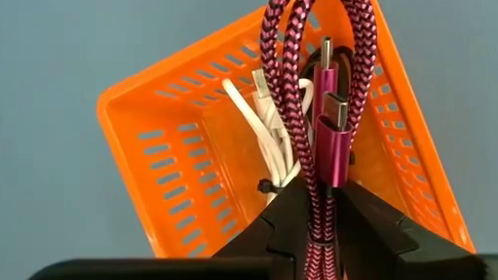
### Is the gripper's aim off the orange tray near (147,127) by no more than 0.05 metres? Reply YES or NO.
NO

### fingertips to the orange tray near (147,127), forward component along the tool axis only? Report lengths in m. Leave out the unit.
0.039

